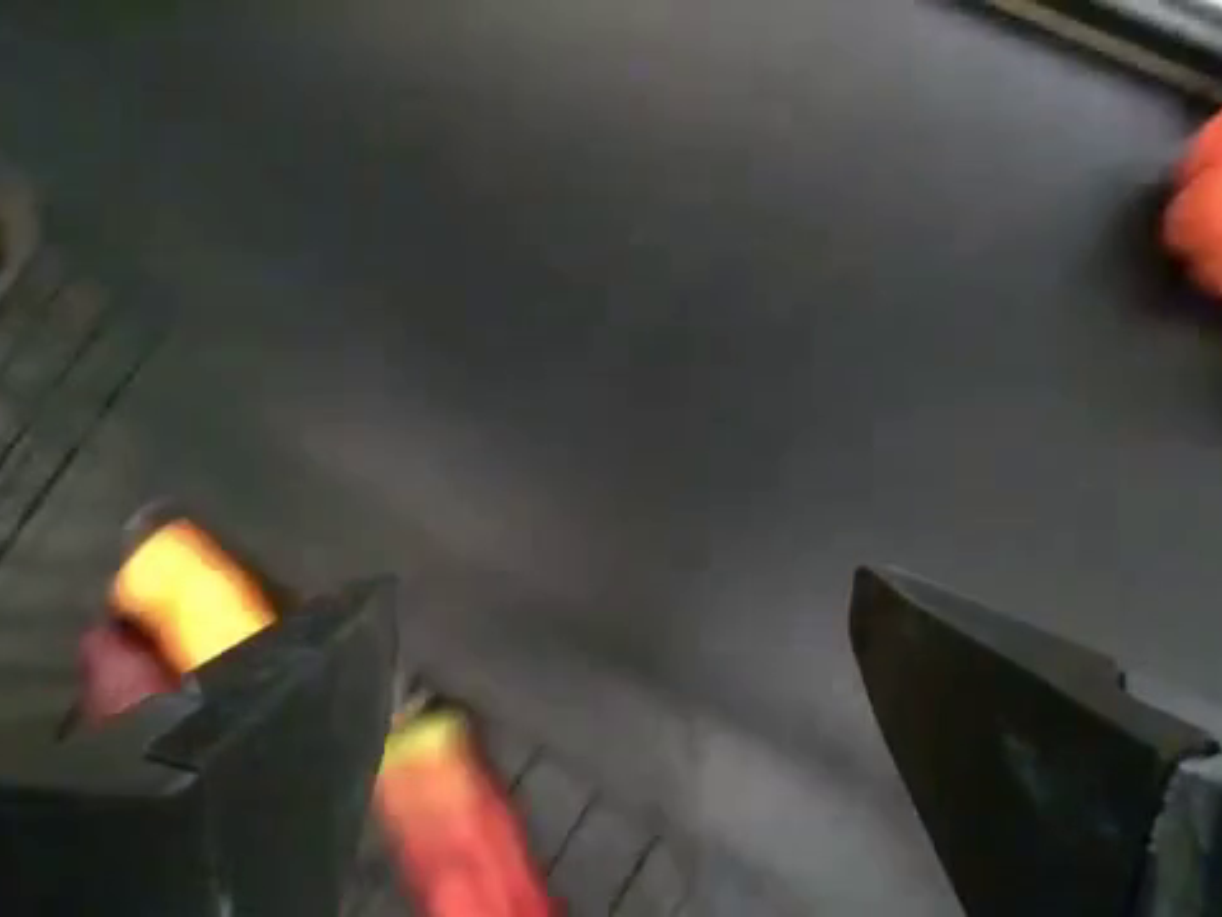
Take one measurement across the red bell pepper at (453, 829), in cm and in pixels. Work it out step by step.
True span ≈ 4.4 cm
Endpoints: (397, 855), (509, 804)
Apparent span = sqrt((509 - 397)^2 + (855 - 804)^2) = 123 px
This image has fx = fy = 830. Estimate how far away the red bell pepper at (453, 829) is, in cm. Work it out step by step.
Distance = focal length * true span / apparent span = 830 * 4.4 / 123 = 29.7 cm
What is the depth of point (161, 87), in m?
0.38
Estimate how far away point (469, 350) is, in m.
0.36
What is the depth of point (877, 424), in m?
0.34
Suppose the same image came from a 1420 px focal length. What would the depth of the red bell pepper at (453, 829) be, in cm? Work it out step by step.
Distance = focal length * true span / apparent span = 1420 * 4.4 / 123 = 50.8 cm
